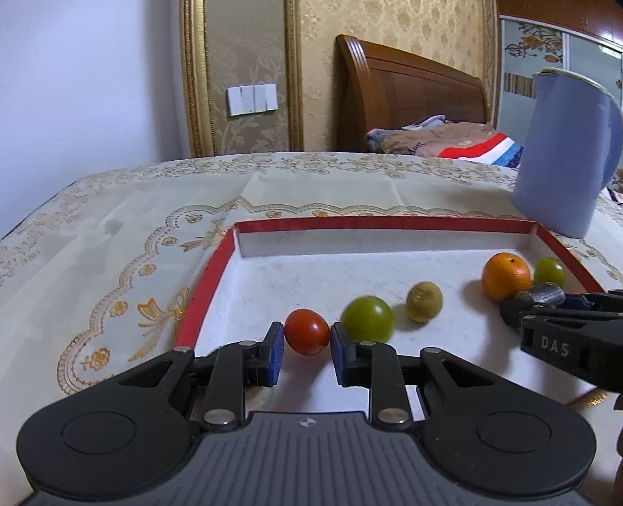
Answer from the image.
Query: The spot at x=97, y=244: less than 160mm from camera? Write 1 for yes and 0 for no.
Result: 0
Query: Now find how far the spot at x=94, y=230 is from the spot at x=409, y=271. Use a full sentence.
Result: The real-world distance between the spot at x=409, y=271 and the spot at x=94, y=230 is approximately 379mm.
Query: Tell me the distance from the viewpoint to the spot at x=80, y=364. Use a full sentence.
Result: In this image, the depth of the spot at x=80, y=364 is roughly 153mm.
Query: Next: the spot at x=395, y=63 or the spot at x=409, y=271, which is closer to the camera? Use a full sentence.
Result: Measured from the camera, the closer of the spot at x=395, y=63 and the spot at x=409, y=271 is the spot at x=409, y=271.
